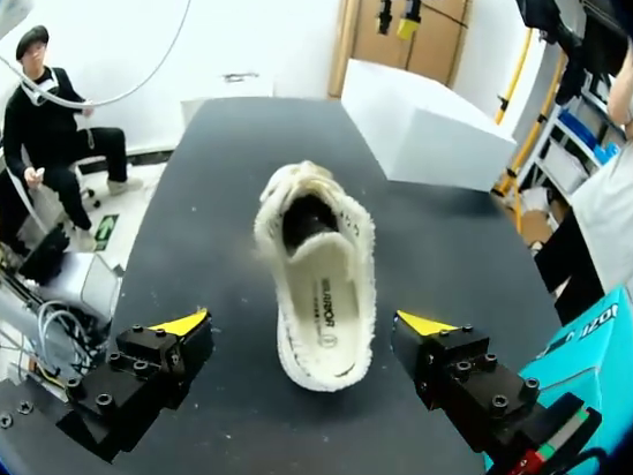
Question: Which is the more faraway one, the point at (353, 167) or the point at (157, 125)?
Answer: The point at (157, 125)

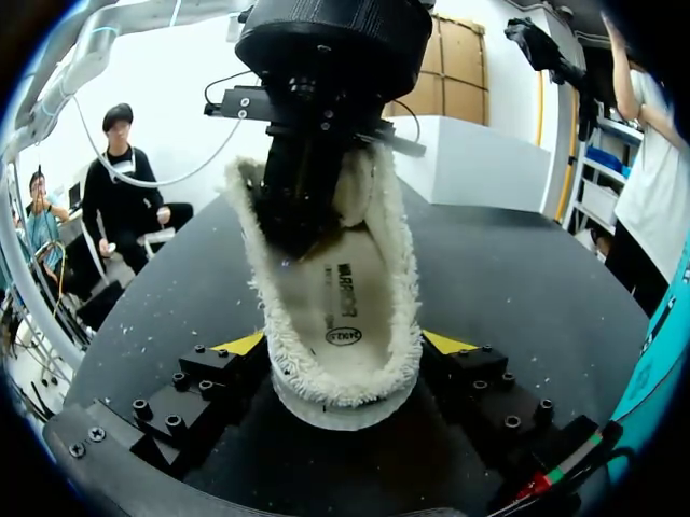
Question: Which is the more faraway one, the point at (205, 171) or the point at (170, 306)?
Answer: The point at (205, 171)

